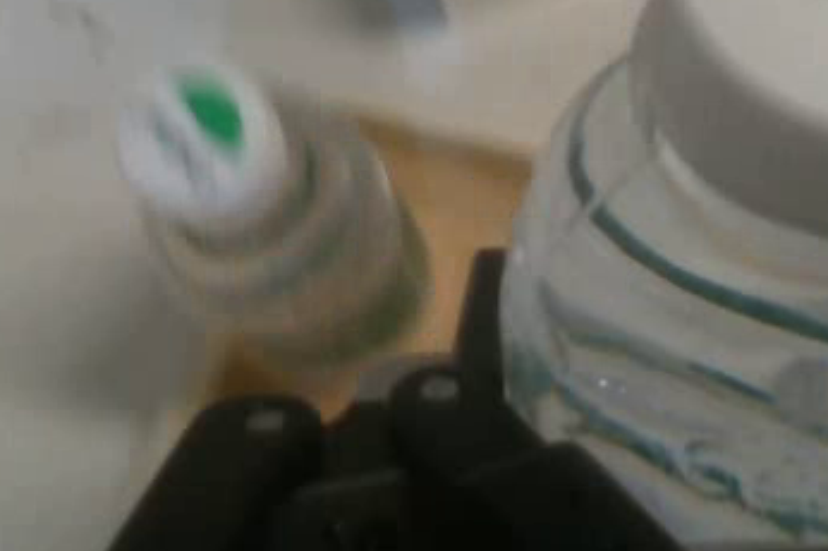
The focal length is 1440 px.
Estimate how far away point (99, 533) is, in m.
0.46
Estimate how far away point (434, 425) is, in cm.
12.7
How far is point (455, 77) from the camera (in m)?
0.49
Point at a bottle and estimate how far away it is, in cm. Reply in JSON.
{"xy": [288, 245], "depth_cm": 31.8}
